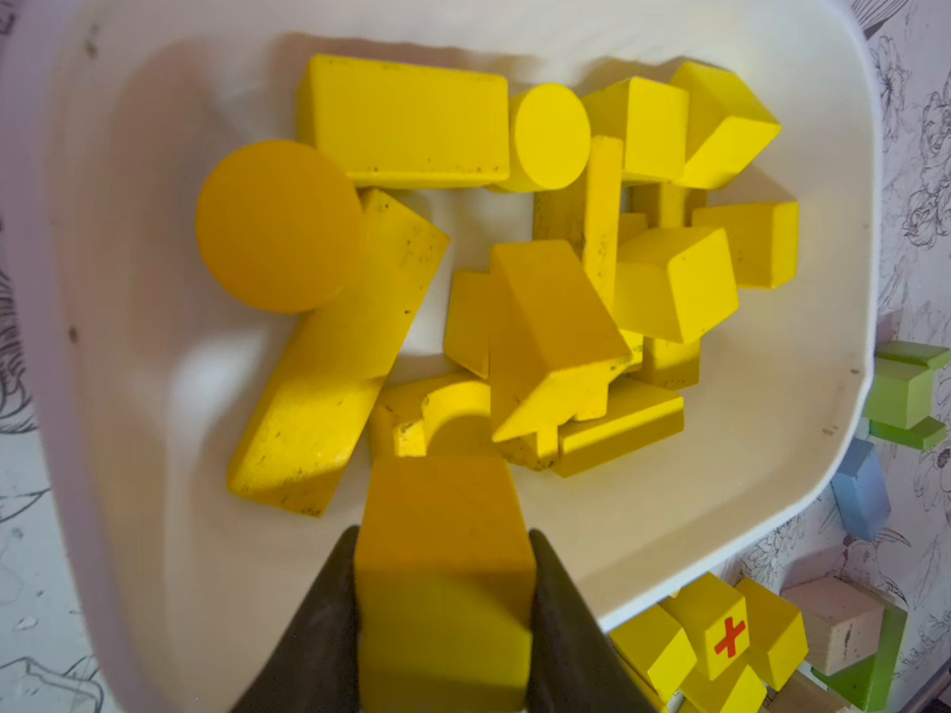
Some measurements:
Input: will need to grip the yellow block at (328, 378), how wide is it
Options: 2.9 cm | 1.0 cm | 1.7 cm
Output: 2.9 cm
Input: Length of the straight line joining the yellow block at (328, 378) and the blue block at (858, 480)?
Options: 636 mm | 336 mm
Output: 336 mm
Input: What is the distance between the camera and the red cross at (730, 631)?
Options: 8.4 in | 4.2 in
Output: 8.4 in
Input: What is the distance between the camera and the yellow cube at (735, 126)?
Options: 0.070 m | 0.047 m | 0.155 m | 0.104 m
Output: 0.155 m
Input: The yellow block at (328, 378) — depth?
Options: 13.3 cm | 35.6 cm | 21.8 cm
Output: 13.3 cm
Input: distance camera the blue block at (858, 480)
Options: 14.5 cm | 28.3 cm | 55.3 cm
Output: 28.3 cm
